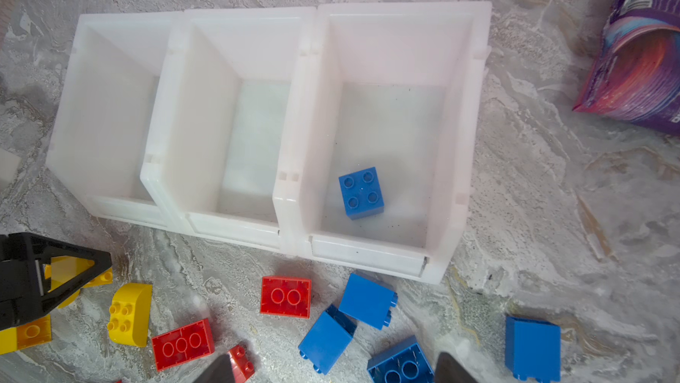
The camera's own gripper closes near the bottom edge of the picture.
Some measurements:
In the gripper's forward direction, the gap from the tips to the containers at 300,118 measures 137 mm.
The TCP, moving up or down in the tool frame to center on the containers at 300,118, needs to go 67 mm up.
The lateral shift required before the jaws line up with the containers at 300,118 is 20 mm to the left.
